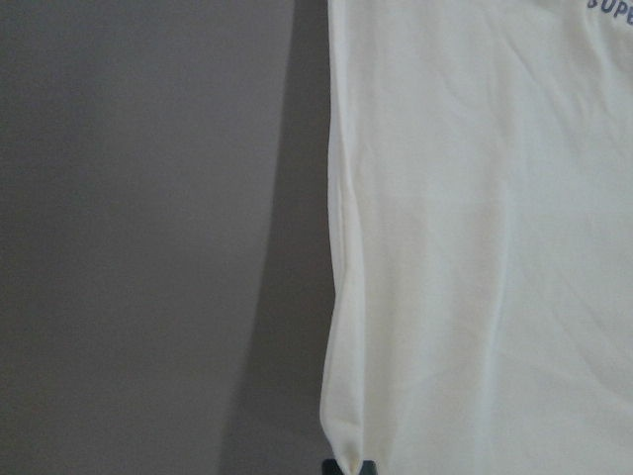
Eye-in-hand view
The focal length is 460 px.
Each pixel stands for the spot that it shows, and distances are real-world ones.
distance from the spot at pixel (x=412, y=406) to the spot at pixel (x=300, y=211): 0.103 m
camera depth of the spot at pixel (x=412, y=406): 0.212 m
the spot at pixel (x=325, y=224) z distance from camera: 0.210 m
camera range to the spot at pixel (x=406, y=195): 0.221 m
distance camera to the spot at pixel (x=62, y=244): 0.198 m
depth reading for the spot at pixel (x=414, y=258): 0.218 m
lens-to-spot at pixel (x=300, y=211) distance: 0.207 m
